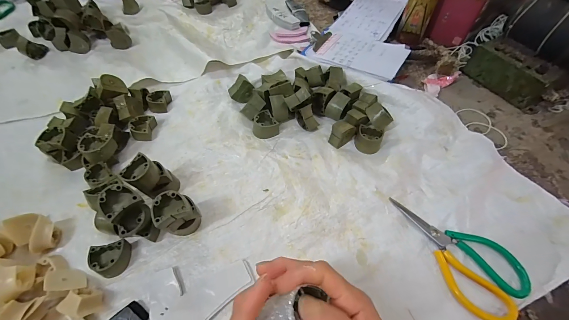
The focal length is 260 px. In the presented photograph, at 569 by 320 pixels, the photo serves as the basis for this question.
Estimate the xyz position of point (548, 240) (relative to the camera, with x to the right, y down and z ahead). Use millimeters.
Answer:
(384, 117, 373)

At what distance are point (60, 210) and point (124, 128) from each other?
0.166 metres

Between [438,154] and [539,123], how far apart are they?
240 mm

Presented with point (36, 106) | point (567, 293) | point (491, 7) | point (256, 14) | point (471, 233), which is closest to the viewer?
point (471, 233)

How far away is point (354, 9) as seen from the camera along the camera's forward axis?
71.2 centimetres

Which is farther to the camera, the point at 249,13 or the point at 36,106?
the point at 249,13

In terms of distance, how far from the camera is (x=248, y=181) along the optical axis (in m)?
0.436

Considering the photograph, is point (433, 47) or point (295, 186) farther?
point (433, 47)

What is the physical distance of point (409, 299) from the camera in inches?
13.08

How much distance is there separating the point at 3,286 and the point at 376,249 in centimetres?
46.6

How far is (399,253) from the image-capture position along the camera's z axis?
1.196ft

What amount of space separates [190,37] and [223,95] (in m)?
0.228

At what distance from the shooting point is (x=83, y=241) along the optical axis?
38.3 cm

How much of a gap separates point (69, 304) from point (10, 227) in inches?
6.18

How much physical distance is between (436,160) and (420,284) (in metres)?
0.212

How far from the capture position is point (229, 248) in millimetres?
375

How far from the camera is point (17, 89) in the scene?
1.826ft

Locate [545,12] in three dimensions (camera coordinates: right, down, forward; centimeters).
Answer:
(47.2, -26.8, 46.5)

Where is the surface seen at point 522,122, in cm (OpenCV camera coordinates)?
(46.9, -7.5, 50.7)

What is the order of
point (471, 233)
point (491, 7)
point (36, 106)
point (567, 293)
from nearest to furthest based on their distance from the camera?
point (471, 233) < point (36, 106) < point (491, 7) < point (567, 293)

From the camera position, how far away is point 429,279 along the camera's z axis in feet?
1.133

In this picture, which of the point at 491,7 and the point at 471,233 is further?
the point at 491,7

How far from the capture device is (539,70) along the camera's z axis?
47.6 centimetres
